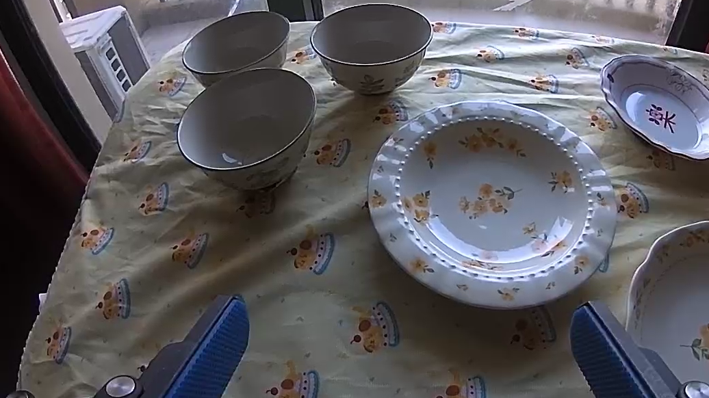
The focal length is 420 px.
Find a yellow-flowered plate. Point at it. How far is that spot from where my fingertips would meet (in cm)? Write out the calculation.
Where the fingertips would meet: pixel (406, 292), depth ~ 13.1 cm
Yellow-flowered plate: pixel (492, 202), depth ~ 35.9 cm
Ahead = object depth - fingertip depth = 35.9 - 13.1 = 22.8 cm
Right of the fingertips ~ 7.3 cm
Down from the fingertips ~ -1.8 cm
Distance = sqrt(ahead**2 + right**2 + down**2) = sqrt(22.8**2 + 7.3**2 + (-1.8)**2) = 24.0 cm
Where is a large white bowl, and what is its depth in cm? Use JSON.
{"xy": [245, 128], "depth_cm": 37.1}
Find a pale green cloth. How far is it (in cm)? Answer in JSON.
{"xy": [332, 292], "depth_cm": 31.3}
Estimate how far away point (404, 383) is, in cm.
27.0
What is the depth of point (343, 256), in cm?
33.2
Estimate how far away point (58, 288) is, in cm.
29.1
